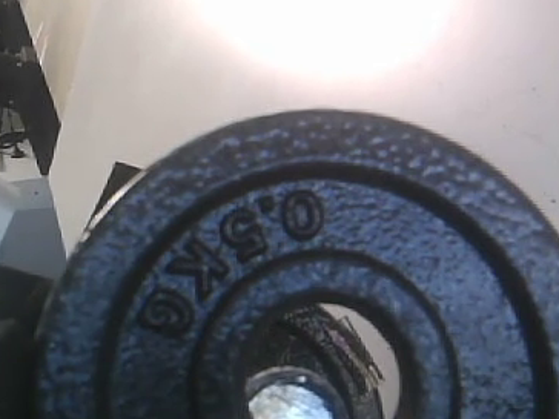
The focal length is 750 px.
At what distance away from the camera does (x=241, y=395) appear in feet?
0.333

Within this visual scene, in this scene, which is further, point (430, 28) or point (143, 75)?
point (143, 75)

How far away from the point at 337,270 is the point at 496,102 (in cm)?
19.1

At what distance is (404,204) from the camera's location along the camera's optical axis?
102mm

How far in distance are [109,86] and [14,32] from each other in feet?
3.725

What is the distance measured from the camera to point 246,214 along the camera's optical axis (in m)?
0.102

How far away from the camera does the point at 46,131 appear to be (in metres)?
1.488

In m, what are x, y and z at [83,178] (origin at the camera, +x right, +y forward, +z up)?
(-0.209, 0.814, 0.033)

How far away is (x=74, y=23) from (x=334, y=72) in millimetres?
716

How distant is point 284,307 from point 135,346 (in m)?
0.020

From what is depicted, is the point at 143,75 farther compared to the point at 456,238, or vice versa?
the point at 143,75

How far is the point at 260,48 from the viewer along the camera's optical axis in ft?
1.524

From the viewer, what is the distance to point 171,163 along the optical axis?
10.1cm

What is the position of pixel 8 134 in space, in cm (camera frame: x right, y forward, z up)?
(-57.9, 163.9, 16.2)

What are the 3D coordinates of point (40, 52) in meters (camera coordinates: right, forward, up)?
(-0.388, 1.241, 0.255)

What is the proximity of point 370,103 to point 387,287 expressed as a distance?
0.830 ft

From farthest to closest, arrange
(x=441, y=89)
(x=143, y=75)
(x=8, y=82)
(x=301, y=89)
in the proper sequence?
(x=8, y=82), (x=143, y=75), (x=301, y=89), (x=441, y=89)

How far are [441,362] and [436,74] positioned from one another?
0.222m

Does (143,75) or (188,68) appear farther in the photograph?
(143,75)

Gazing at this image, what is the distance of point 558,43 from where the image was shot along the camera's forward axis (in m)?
0.251

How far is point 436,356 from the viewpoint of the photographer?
0.102 metres

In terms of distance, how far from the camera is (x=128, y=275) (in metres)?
0.101

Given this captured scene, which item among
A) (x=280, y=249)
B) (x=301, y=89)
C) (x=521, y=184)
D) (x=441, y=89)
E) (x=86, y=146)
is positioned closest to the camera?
(x=280, y=249)
